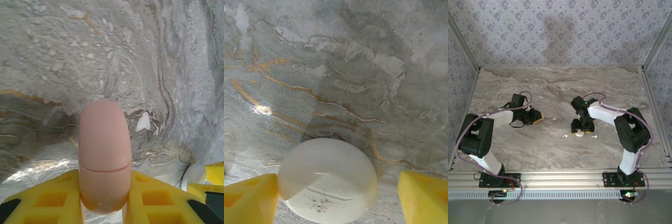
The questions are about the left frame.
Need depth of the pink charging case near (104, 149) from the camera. 6.5 centimetres.
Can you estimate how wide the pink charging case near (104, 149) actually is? 2.0 centimetres.
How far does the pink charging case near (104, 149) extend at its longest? 4.3 centimetres.
